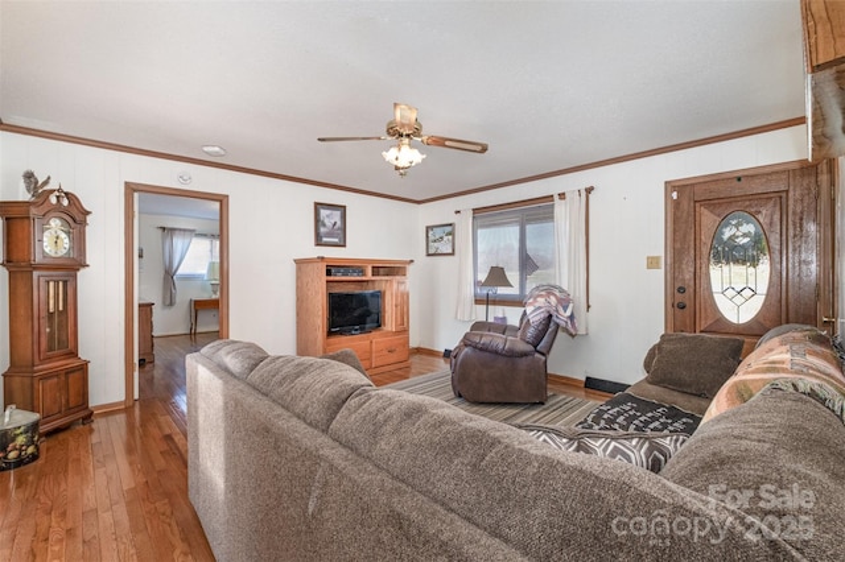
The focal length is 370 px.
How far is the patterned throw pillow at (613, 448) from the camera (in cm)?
83.7
